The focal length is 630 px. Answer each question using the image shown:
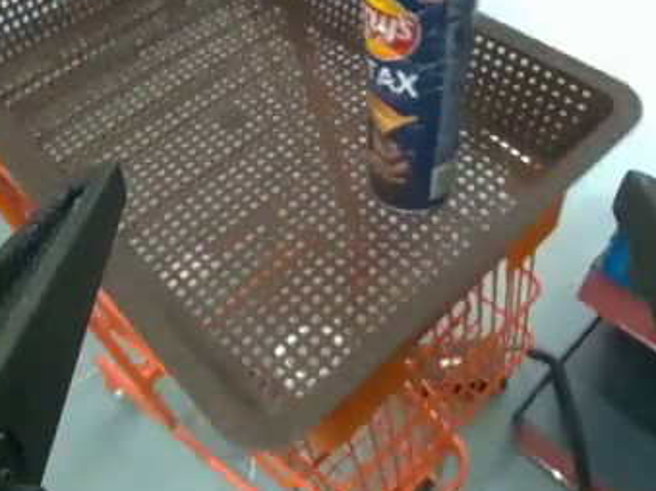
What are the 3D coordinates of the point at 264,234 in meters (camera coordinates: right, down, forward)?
(-0.048, -0.008, 0.479)

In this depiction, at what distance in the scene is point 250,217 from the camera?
488 millimetres

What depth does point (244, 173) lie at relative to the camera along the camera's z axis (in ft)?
1.68

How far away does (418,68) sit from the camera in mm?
358

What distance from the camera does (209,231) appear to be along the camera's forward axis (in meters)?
0.48

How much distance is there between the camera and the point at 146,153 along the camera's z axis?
53.2cm

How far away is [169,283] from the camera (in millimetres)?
461

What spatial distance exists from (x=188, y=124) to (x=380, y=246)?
8.21 inches

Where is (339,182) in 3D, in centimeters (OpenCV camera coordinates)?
(0.9, -5.0, 50.1)

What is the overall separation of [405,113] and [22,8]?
434 millimetres

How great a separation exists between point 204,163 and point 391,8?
0.791 ft

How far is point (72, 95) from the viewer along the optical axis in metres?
0.58

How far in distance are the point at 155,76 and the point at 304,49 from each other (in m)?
0.14

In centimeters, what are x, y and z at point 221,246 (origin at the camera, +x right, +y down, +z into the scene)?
(-8.0, 0.0, 47.5)

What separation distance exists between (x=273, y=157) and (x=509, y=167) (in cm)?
19.0

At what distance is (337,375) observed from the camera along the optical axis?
0.32 m

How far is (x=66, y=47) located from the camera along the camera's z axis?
2.014 ft
